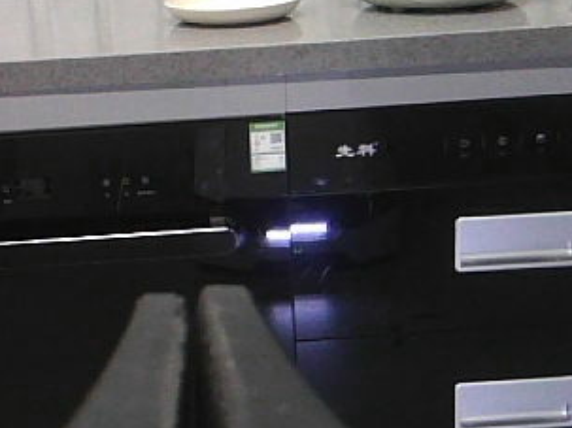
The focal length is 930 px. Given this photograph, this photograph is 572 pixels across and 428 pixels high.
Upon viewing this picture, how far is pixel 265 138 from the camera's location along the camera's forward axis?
1163mm

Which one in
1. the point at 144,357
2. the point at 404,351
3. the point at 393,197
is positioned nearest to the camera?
the point at 144,357

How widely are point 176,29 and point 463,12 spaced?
380 mm

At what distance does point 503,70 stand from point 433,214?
19.9cm

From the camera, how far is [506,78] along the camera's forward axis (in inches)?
45.97

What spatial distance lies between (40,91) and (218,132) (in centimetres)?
22.1

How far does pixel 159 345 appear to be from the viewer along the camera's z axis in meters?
0.102

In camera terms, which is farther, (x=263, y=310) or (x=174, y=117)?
(x=263, y=310)

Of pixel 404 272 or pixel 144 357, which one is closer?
pixel 144 357

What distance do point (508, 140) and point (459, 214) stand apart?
11.1 centimetres

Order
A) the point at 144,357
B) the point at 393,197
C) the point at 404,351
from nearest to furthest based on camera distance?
the point at 144,357, the point at 393,197, the point at 404,351

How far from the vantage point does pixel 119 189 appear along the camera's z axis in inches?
45.79

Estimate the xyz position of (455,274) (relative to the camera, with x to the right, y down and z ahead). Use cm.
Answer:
(21.6, 7.6, 126.1)

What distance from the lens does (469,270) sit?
4.136 ft

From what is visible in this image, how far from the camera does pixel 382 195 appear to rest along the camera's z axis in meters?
1.208

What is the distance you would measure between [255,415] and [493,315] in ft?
4.049

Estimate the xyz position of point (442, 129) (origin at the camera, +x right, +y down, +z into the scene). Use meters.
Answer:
(0.192, -0.105, 1.186)

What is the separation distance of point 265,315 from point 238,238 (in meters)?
0.115

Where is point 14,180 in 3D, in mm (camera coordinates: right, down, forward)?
(-334, -40, 1141)

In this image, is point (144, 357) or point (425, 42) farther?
point (425, 42)

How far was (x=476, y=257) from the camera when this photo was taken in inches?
49.44

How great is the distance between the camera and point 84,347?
1.227 metres

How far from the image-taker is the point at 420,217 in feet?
4.022
